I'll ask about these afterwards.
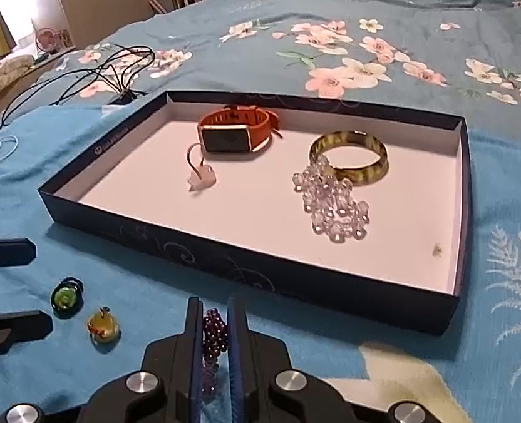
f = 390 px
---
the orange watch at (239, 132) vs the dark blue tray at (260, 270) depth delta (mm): 112
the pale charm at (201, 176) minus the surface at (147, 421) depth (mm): 229
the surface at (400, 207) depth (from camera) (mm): 251
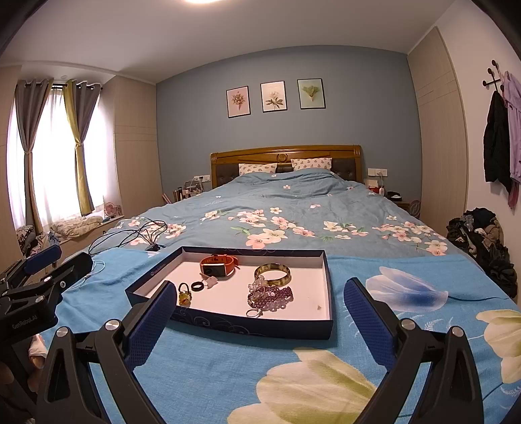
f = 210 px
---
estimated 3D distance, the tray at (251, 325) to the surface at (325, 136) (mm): 2340
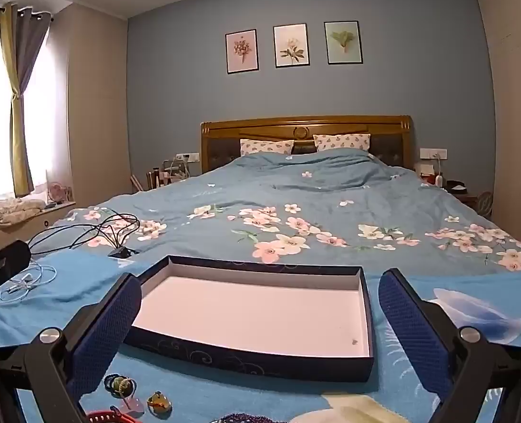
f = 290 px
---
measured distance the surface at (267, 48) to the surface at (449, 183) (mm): 1944
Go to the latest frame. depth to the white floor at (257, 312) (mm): 349
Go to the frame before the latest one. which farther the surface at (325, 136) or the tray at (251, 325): surface at (325, 136)
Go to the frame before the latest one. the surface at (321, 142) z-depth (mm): 2216
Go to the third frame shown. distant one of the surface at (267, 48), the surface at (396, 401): surface at (267, 48)
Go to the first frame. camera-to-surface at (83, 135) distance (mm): 390
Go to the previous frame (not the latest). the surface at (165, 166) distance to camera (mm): 2801
